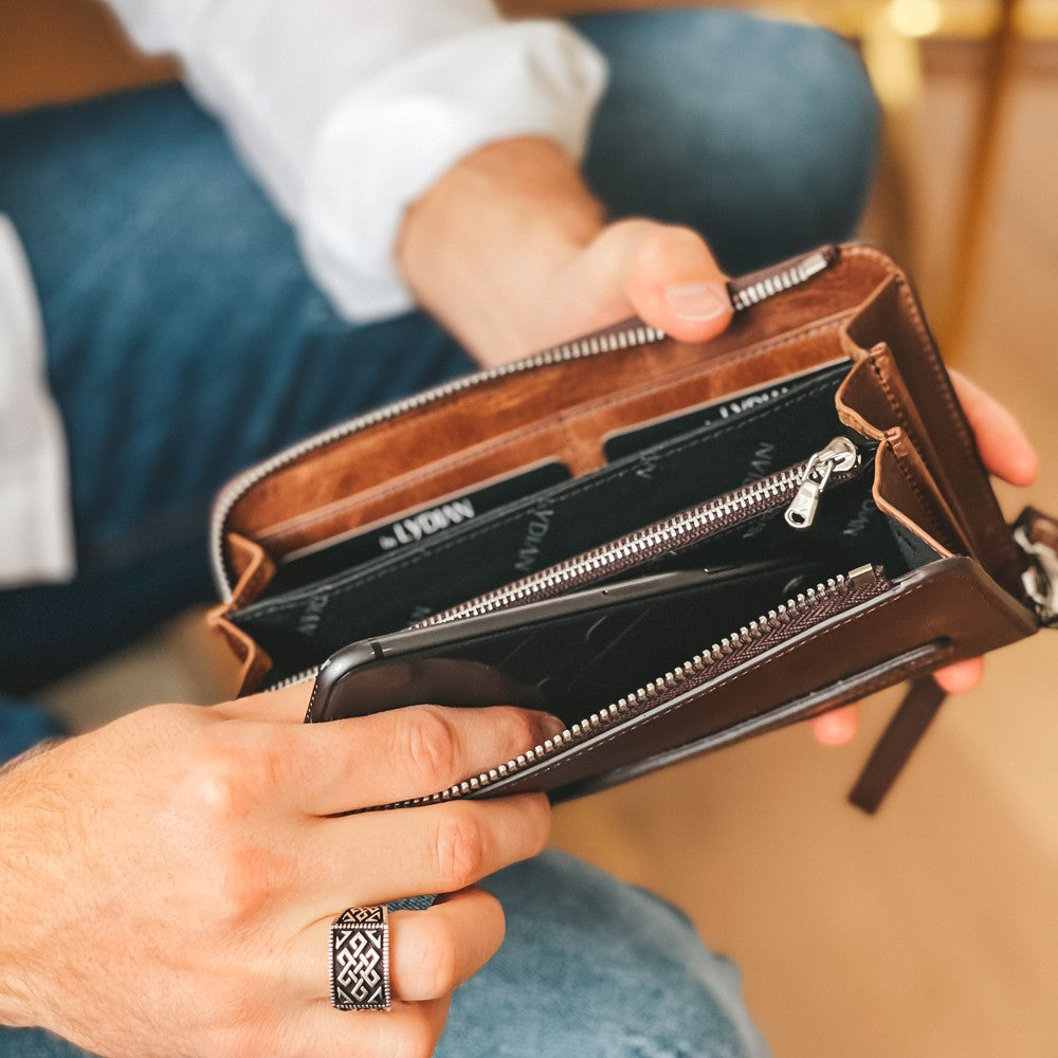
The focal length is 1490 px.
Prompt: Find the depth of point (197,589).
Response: 56.3 cm

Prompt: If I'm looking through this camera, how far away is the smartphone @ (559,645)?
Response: 35.5 cm

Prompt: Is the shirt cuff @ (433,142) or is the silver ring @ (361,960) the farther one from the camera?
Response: the shirt cuff

